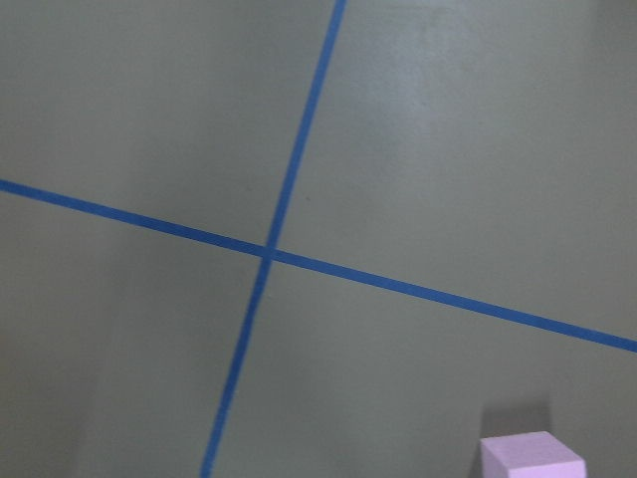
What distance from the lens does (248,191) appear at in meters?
0.417

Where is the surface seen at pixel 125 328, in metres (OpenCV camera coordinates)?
(-0.172, 0.081, 0.410)

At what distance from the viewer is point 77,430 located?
0.405m

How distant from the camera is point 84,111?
1.373 feet

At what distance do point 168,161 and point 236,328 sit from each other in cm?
16.3

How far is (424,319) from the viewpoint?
414 millimetres

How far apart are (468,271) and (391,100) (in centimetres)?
17.2

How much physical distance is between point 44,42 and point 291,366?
373 millimetres

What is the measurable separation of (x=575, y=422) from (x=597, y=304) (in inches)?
4.27

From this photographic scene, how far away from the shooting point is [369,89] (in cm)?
42.3

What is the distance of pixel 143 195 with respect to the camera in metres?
0.416

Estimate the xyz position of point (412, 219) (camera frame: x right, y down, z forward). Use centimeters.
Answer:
(8.5, -1.6, 41.8)

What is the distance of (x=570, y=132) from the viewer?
0.425 meters

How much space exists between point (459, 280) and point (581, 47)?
0.814 ft

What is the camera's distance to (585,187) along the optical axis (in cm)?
42.2

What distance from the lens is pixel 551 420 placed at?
1.349 ft

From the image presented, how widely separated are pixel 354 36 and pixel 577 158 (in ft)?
0.772

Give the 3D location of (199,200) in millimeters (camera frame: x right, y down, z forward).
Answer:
(-108, -33, 416)
